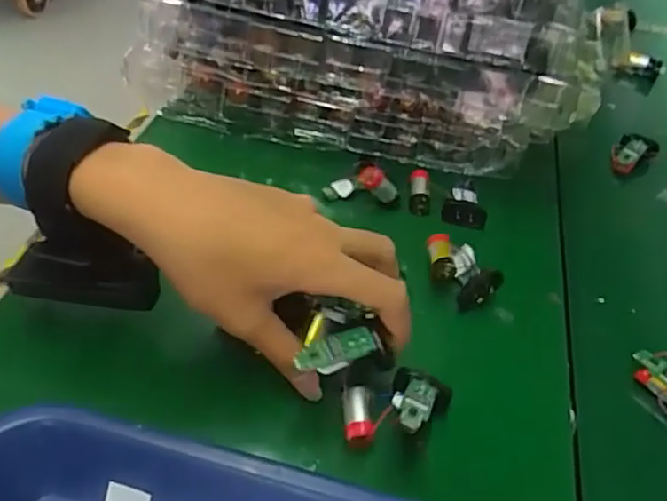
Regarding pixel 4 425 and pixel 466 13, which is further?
pixel 466 13

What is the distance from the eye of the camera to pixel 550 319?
0.548m

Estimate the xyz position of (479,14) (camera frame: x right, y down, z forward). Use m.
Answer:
(0.097, -0.157, 0.401)

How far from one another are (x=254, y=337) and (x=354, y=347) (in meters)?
0.052

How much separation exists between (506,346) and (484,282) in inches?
7.77

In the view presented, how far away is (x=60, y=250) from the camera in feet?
0.987

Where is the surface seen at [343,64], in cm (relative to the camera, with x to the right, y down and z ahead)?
(0.8, -13.8, 44.8)

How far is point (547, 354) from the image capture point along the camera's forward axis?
0.549 metres

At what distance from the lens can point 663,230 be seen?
0.482m

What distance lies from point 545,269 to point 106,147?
409 millimetres

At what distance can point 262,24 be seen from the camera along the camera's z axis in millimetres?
420

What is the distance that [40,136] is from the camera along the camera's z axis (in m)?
0.287

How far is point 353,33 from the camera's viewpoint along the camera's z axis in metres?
0.422

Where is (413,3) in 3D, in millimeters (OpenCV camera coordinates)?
(54, -166, 407)

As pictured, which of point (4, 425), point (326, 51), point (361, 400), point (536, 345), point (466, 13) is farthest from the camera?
point (536, 345)

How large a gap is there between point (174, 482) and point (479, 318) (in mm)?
363

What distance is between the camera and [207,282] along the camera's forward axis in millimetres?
287

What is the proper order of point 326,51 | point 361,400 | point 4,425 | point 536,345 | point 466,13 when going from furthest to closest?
point 536,345 > point 326,51 > point 466,13 > point 361,400 > point 4,425

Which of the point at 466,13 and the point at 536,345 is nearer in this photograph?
the point at 466,13

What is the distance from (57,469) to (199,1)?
313mm

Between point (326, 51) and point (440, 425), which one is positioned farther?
point (440, 425)

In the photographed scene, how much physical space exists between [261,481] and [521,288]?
35.9 centimetres

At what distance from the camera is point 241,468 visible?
0.273 m
